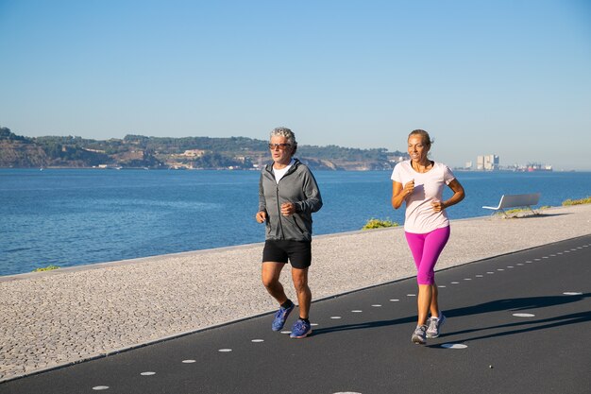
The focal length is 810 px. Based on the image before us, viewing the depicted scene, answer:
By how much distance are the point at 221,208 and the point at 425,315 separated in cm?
5770

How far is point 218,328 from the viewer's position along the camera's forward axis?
7.33 meters

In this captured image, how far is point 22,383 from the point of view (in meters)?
5.39

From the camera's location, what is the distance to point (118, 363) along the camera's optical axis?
5965 mm

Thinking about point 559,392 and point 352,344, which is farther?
point 352,344

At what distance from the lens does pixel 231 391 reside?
5.11 m

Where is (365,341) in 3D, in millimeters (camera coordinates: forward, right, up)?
(6660, 576, -1183)

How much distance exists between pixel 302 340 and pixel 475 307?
7.97 ft

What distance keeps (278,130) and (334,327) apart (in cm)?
189

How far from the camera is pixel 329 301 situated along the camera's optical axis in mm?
8859

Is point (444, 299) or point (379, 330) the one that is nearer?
point (379, 330)

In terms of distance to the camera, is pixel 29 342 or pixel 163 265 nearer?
pixel 29 342

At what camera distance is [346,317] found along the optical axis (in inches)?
308

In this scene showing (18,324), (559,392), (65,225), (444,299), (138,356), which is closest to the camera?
(559,392)

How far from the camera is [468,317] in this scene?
777cm

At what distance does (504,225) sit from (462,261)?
8.82 meters

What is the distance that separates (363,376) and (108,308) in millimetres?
3916

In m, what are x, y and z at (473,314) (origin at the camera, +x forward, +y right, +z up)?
(7.98, 1.75, -1.15)

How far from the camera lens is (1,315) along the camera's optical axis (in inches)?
320

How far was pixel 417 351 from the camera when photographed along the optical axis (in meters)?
6.25

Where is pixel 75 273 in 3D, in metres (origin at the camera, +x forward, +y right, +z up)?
(11.64, -3.14, -1.09)

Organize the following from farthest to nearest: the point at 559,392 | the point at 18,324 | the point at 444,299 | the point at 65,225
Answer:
the point at 65,225, the point at 444,299, the point at 18,324, the point at 559,392

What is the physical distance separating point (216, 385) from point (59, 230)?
36495 millimetres
